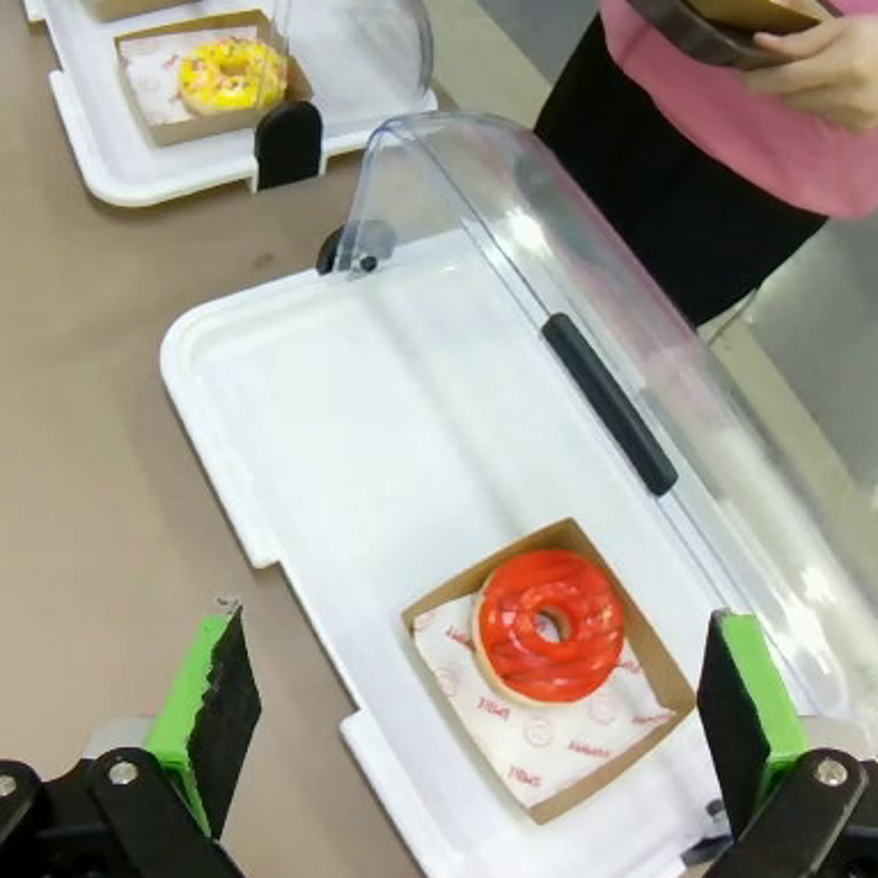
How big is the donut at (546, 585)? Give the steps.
Actual span ~ 8.9 cm
Opposite edges: (549, 551), (549, 702)
Span in the image = 702 - 551 = 151 px
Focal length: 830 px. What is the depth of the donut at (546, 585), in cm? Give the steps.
Distance from the camera = focal length * actual span / span in the image = 830 * 8.9 / 151 = 48.9 cm
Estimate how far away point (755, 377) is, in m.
1.912
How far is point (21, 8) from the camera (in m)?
0.683
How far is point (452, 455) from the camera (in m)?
0.542
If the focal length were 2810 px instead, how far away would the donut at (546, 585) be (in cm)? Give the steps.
Distance from the camera = focal length * actual span / span in the image = 2810 * 8.9 / 151 = 165.6 cm
